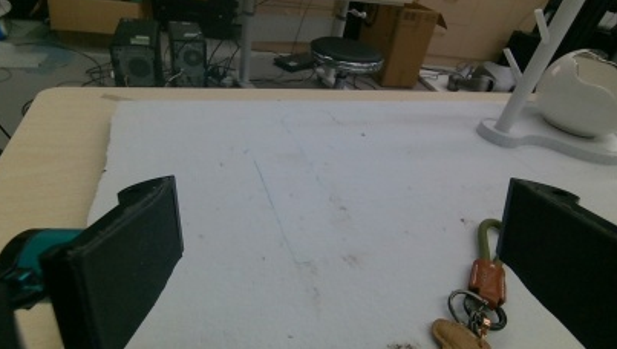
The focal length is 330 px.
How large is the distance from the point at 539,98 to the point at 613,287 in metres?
0.546

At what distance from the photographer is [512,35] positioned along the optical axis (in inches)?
110.49

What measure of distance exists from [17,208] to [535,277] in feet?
1.080

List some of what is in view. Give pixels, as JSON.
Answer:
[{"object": "keyring", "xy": [483, 290]}]

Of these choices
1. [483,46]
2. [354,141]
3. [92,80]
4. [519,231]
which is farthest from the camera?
[483,46]

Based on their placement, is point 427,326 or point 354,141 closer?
point 427,326

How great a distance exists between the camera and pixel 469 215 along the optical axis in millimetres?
317

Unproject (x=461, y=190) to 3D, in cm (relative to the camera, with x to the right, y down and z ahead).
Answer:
(16.0, 1.7, 34.8)

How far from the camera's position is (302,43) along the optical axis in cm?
234.5

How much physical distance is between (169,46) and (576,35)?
2.482m

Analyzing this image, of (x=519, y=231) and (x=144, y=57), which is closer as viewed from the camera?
(x=519, y=231)

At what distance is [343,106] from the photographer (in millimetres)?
463

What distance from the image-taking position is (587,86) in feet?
1.445

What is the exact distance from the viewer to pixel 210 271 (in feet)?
0.721

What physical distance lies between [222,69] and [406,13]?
3.958 feet

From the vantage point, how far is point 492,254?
0.276 m

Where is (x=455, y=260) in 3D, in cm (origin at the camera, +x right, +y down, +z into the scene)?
(11.7, 6.9, 26.6)

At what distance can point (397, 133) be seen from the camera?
0.427 metres
